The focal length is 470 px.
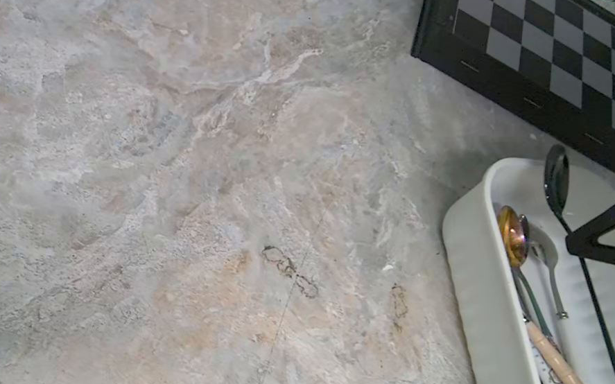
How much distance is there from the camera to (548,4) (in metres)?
0.66

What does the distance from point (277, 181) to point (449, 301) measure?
0.597ft

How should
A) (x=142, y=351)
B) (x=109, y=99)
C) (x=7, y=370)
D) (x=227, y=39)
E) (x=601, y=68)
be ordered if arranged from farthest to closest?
(x=601, y=68), (x=227, y=39), (x=109, y=99), (x=142, y=351), (x=7, y=370)

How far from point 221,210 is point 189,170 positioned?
41mm

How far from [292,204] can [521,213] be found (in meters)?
0.24

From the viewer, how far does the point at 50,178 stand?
12.79 inches

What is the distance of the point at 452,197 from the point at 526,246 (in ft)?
0.25

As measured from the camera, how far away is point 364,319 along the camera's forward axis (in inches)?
15.86

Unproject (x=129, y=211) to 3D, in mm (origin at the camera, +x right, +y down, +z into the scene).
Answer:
(-138, 13, 344)

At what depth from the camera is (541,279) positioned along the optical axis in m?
0.51

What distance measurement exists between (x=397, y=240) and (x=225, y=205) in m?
0.16

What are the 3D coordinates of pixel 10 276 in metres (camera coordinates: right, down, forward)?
(-0.204, 0.053, 0.280)

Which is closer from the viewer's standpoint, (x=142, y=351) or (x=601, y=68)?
(x=142, y=351)

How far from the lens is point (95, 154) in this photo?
0.35m

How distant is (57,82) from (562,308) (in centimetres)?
49.3

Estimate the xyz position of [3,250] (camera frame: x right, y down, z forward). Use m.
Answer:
(-0.212, 0.036, 0.285)

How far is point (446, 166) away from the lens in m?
0.53

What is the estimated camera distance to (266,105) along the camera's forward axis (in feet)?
1.49

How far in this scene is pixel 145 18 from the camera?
0.43 meters

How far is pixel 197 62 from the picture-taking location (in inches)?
17.31

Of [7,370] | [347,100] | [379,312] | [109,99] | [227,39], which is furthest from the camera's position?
[347,100]

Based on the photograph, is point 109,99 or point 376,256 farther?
point 376,256

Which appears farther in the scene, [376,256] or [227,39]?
[227,39]
